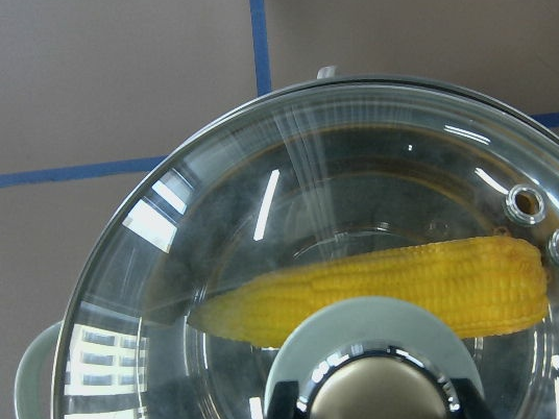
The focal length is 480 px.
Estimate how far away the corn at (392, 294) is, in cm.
22.4
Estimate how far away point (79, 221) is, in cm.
33.5
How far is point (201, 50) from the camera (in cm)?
34.0
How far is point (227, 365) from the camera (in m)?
0.24
